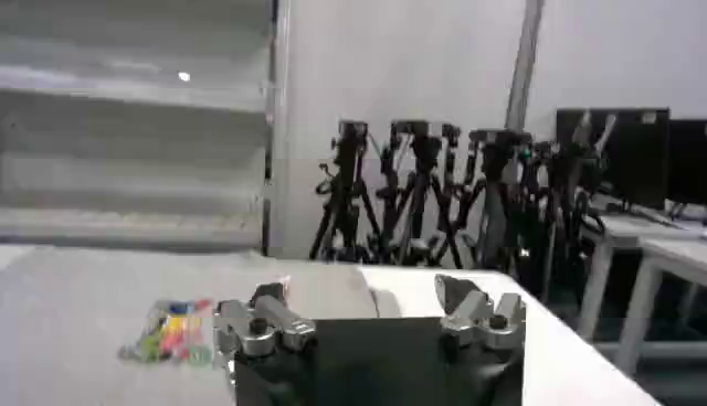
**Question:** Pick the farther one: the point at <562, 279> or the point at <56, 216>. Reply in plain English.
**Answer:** Farther: the point at <562, 279>

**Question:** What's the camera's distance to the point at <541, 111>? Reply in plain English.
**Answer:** Approximately 5.8 ft.

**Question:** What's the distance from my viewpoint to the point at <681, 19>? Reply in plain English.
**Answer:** 5.8 ft, roughly.

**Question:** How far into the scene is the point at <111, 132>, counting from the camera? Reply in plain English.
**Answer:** 4.1 ft, roughly.

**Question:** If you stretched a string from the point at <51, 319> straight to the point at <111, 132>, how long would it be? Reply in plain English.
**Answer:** Looks like 3.4 ft.

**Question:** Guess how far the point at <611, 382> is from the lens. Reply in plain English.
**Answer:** Estimated at 1.4 ft.

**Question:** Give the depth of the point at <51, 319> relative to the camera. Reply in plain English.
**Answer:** It's 1.4 ft away.

